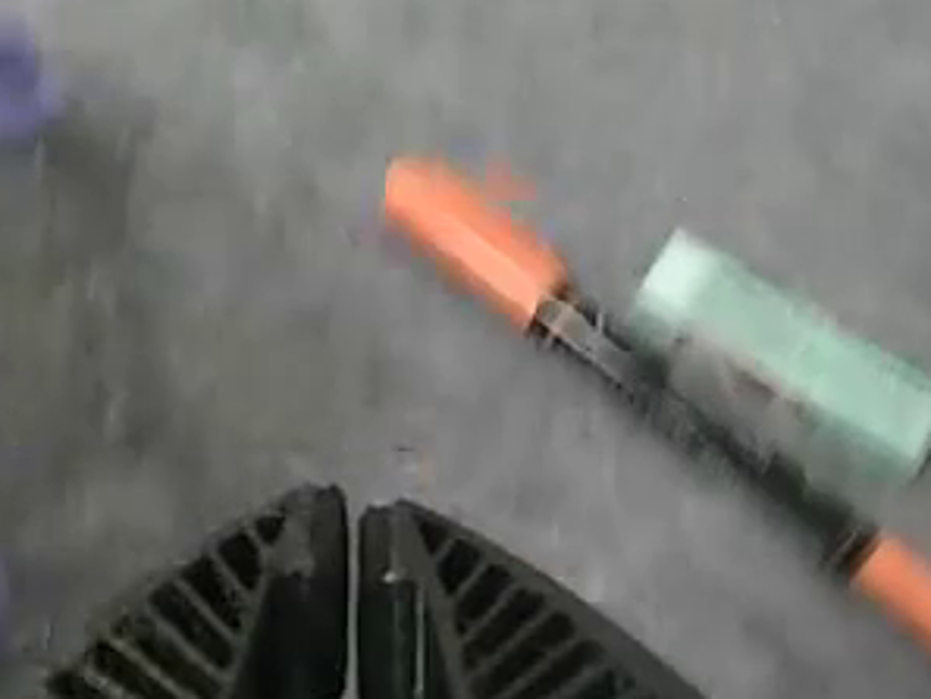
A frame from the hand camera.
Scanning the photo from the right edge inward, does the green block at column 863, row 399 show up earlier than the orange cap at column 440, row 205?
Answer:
yes
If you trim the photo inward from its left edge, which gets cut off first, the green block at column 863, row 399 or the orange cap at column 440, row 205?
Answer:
the orange cap
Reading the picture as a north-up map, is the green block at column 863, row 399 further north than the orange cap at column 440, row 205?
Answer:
no
